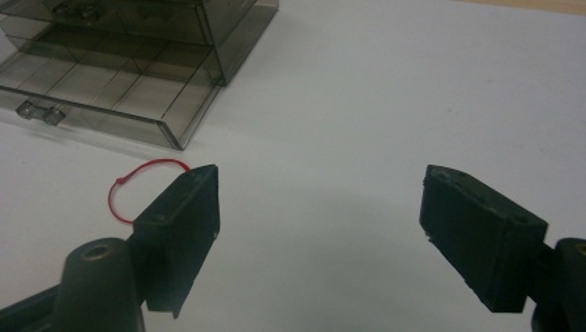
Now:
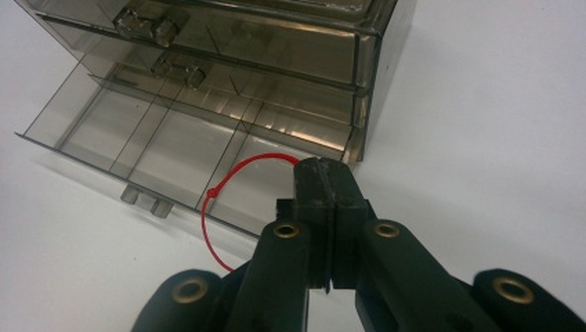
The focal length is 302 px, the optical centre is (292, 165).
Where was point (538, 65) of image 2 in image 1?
[359, 29]
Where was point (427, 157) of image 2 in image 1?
[276, 82]
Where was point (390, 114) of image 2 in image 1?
[253, 59]
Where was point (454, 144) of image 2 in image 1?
[296, 74]
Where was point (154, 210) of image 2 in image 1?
[45, 117]
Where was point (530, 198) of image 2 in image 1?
[343, 101]
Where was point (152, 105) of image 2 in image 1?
[62, 61]
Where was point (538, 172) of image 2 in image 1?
[351, 86]
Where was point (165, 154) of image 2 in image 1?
[68, 92]
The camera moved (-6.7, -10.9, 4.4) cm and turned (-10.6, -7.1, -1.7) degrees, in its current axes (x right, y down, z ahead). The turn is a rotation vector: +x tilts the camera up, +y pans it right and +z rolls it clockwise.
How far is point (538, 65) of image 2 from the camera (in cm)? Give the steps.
In image 1: (359, 29)
Lens distortion: small
With the camera's turn undone = (359, 29) rotated by (10.6, 7.1, 1.7) degrees = (415, -50)
Disparity in x = 415 − 538 = -123 px
Pixels from centre = 415 − 292 = 123 px
Depth = (focal length × move right − pixels from centre × move ahead) ÷ disparity = (302 × (-6.7) − 123 × 4.4) ÷ (-123) = (-2023.4 − 541.2) ÷ (-123) = -2564.6 ÷ (-123) = 20.9 cm
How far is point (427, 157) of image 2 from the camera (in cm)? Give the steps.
In image 1: (276, 82)
Lens distortion: small
With the camera's turn undone = (276, 82) rotated by (10.6, 7.1, 1.7) degrees = (317, 18)
Disparity in y = 18 − 157 = -139 px
Pixels from centre = 18 − 165 = -147 px
Depth = (focal length × move down − pixels from centre × move ahead) ÷ disparity = (302 × (-10.9) − (-147) × 4.4) ÷ (-139) = (-3291.8 − (-646.8)) ÷ (-139) = -2645 ÷ (-139) = 19.0 cm
